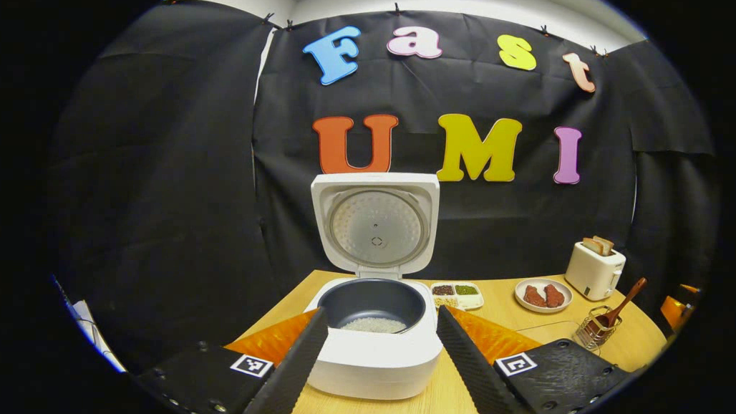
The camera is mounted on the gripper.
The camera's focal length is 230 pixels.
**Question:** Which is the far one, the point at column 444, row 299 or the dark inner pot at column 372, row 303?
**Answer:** point at column 444, row 299

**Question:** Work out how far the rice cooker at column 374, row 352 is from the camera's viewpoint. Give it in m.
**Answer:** 0.218

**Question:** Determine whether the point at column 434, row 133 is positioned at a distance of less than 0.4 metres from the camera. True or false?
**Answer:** false

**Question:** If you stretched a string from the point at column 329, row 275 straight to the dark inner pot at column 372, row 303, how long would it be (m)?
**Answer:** 0.399

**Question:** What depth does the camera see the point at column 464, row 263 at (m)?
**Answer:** 0.871

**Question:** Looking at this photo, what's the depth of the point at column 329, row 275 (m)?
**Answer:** 0.809

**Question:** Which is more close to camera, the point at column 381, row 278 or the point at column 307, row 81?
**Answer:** point at column 381, row 278

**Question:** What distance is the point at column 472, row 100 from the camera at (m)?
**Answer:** 0.731

